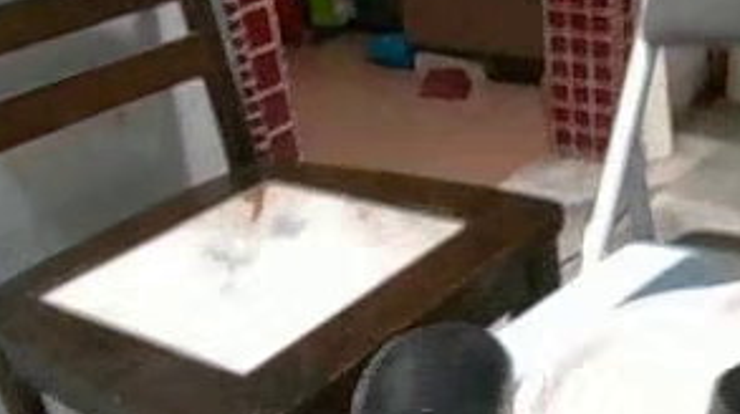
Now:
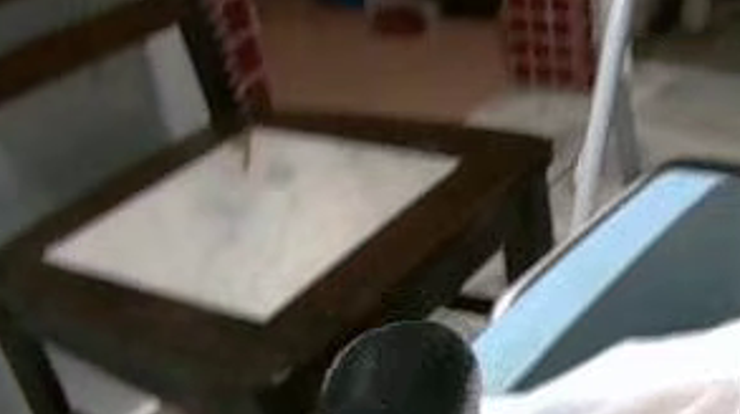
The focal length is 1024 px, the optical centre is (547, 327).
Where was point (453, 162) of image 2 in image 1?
[460, 223]
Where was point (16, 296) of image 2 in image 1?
[11, 338]
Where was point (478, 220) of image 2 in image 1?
[479, 283]
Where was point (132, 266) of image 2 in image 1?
[128, 312]
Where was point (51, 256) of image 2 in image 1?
[48, 298]
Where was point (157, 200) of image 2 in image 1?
[163, 248]
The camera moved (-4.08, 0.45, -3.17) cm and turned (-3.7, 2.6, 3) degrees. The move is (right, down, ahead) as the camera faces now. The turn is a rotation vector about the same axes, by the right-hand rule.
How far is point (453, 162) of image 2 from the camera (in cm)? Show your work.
In image 1: (460, 223)
Lens distortion: small
Without the rotation = (460, 223) rotated by (3.7, -2.6, -3) degrees = (405, 161)
Disparity in x = 405 − 453 = -48 px
Pixels from centre = 405 − 547 = -142 px
Depth = (focal length × move right − pixels from centre × move ahead) ÷ disparity = (1024 × (-4.08) − (-142) × (-3.17)) ÷ (-48) = (-4177.92 − 450.14) ÷ (-48) = -4628.06 ÷ (-48) = 96.4 cm
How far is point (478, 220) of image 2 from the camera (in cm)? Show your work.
In image 1: (479, 283)
Lens distortion: small
Without the rotation = (479, 283) rotated by (3.7, -2.6, -3) degrees = (428, 221)
Disparity in x = 428 − 478 = -50 px
Pixels from centre = 428 − 547 = -119 px
Depth = (focal length × move right − pixels from centre × move ahead) ÷ disparity = (1024 × (-4.08) − (-119) × (-3.17)) ÷ (-50) = (-4177.92 − 377.23) ÷ (-50) = -4555.15 ÷ (-50) = 91.1 cm
